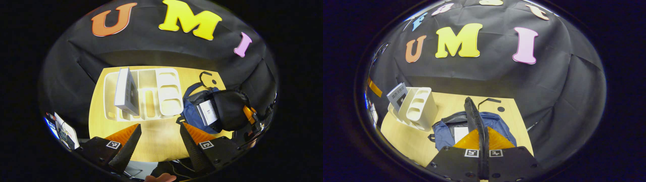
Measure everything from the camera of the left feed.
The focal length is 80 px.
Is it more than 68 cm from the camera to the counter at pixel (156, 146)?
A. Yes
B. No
B.
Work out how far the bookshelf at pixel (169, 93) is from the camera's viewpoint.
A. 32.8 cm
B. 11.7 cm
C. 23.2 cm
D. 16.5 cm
A.
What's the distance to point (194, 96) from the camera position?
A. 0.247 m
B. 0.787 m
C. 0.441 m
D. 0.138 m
C.
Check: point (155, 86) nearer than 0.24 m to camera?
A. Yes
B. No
B.
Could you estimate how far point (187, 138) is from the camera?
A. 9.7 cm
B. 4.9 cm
A.
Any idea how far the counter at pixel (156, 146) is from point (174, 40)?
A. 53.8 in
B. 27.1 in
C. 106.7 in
B.
